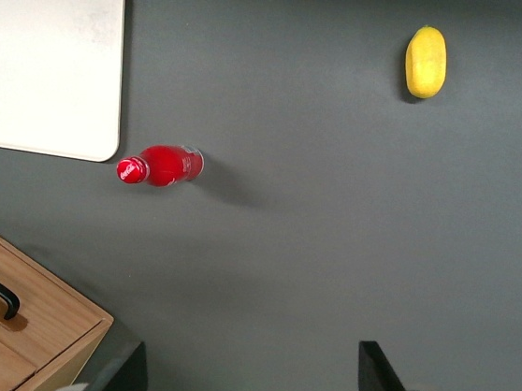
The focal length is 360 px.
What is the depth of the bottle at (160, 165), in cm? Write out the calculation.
Real span ≈ 5.1 cm
Endpoints: (160, 145), (160, 185)
Span in the image = 185 − 145 = 40 px
Depth = focal length × real span ÷ span in the image = 360 × 5.1 ÷ 40 = 45.9 cm
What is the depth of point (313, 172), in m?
0.53
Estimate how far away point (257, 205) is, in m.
0.55
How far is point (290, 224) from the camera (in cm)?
55.3
